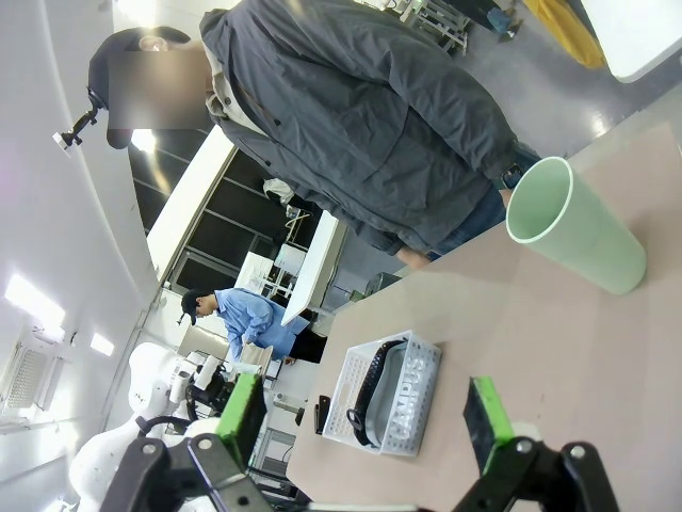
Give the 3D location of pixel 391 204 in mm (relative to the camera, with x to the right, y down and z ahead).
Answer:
(116, -129, 770)

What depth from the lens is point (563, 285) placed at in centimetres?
46.1

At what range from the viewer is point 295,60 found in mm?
611

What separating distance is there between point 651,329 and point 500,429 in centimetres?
32.9

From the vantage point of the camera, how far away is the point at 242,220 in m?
5.334

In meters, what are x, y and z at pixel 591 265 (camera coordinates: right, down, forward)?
(0.248, -0.003, 0.318)

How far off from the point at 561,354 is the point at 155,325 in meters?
6.037

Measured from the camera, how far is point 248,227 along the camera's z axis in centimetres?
535.5

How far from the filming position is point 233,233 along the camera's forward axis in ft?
17.539

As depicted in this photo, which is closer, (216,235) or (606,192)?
(606,192)

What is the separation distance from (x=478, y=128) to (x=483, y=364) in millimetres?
384

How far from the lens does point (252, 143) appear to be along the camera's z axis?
816 mm

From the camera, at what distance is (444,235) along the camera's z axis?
0.818 m

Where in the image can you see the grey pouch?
(383, 402)

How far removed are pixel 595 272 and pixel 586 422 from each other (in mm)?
164

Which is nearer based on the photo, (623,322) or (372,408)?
(623,322)

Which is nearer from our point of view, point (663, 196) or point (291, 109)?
point (663, 196)

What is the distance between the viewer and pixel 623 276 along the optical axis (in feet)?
1.059
